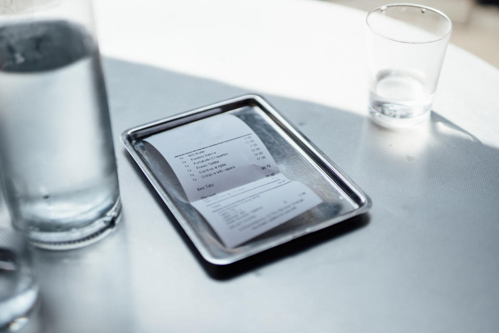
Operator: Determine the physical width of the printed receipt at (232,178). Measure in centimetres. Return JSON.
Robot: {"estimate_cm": 7.4}
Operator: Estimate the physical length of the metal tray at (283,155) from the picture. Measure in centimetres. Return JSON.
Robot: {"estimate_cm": 19.4}
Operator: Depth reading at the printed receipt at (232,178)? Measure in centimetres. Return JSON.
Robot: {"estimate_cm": 65.6}
